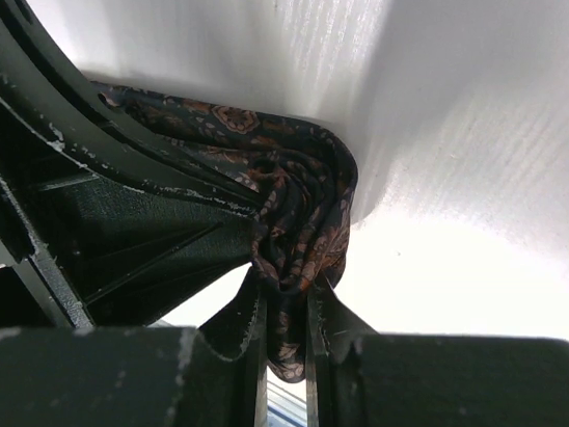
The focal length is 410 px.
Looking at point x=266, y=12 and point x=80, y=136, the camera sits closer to point x=80, y=136.
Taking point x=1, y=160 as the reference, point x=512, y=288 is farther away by 8.4 centimetres.
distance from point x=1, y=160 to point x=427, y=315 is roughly 20.1 centimetres
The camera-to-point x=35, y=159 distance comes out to 9.9 centimetres.
